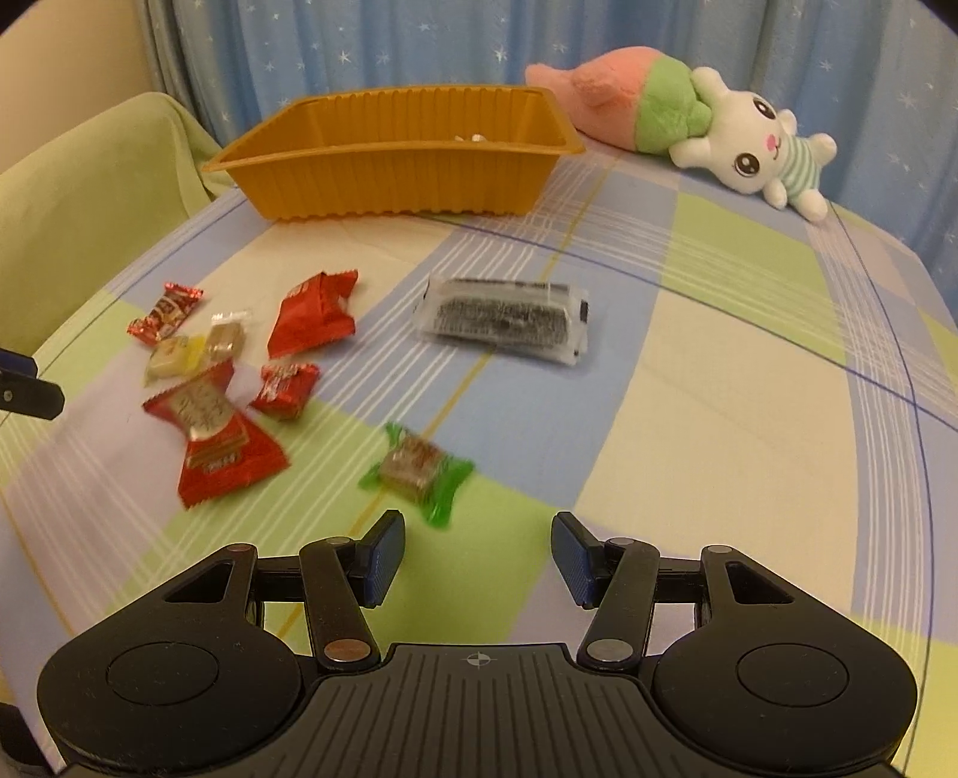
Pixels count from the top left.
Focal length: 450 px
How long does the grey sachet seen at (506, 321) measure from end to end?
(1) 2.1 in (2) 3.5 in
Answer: (2) 3.5 in
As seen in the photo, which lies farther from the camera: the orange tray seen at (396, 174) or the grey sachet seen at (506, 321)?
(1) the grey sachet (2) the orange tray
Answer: (2) the orange tray
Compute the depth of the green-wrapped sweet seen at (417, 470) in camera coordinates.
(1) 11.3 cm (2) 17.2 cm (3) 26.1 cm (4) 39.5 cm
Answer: (2) 17.2 cm
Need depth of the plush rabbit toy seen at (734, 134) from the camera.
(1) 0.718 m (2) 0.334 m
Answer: (2) 0.334 m
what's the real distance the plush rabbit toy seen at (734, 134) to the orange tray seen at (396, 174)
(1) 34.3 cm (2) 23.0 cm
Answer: (1) 34.3 cm
